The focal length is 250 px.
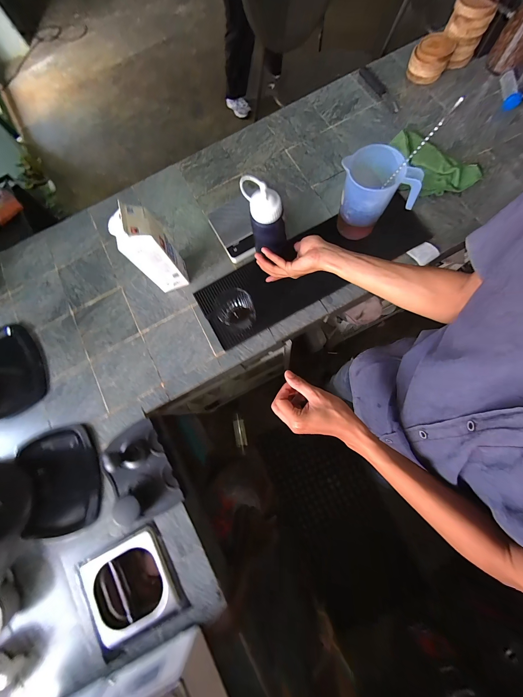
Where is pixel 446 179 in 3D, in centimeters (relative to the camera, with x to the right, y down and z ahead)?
(47.9, -43.7, 66.2)

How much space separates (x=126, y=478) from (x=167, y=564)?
20.0cm

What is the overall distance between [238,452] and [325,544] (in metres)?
0.60

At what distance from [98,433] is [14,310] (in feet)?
1.40

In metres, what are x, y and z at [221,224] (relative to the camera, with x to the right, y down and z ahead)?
(-0.106, -0.327, 0.672)

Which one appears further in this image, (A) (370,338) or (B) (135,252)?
(A) (370,338)

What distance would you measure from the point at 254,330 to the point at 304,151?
54.6 centimetres

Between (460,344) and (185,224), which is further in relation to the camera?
(185,224)

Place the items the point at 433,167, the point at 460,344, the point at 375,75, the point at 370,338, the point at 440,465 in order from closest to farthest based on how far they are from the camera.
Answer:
the point at 460,344 → the point at 440,465 → the point at 433,167 → the point at 375,75 → the point at 370,338

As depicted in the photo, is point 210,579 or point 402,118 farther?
point 402,118

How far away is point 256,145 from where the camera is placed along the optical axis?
28.93 inches

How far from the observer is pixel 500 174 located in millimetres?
677

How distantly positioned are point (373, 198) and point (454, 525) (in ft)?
1.86

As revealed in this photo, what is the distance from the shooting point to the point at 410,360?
439 millimetres

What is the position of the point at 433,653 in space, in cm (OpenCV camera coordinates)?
(66.3, 117.7, 98.6)

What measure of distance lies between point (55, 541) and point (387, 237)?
1094 millimetres

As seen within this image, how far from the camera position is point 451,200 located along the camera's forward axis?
0.67m

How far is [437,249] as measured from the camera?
63.6 centimetres

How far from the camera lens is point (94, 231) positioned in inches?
28.90

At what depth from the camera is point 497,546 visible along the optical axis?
0.33 metres

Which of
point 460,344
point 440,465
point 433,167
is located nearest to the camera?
point 460,344

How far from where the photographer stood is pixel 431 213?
658mm

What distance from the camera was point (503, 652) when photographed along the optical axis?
931 millimetres
